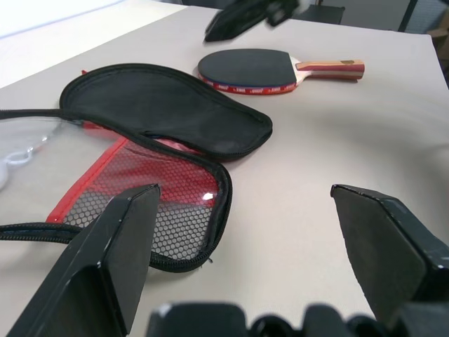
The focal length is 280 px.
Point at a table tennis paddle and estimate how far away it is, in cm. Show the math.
Pixel: (247, 71)
Opposite edges: (198, 71), (363, 71)
Span in the image = 363 - 198 = 165 px
True span ≈ 24.2 cm
Distance = focal length × true span / span in the image = 280 × 24.2 / 165 = 41.1 cm
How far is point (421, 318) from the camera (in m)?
0.051
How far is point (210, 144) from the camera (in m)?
0.270
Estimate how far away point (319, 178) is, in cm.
25.9
